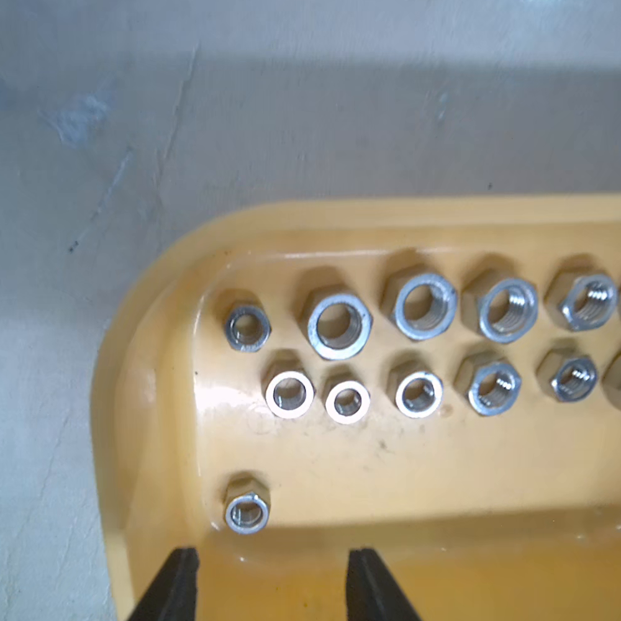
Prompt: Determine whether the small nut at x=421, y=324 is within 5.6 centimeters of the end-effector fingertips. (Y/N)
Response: N.

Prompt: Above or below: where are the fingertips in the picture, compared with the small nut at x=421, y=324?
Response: Below.

